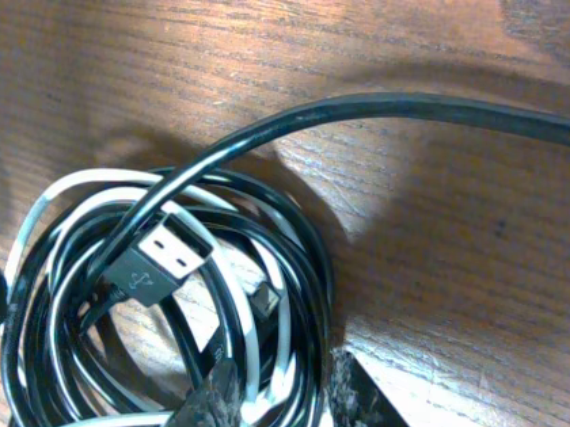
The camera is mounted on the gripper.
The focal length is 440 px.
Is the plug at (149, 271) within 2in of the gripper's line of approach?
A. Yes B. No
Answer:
A
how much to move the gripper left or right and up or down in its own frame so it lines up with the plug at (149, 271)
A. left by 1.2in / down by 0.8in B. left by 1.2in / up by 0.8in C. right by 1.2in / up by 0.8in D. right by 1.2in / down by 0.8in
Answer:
B
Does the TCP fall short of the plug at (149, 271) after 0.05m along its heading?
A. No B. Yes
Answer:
A
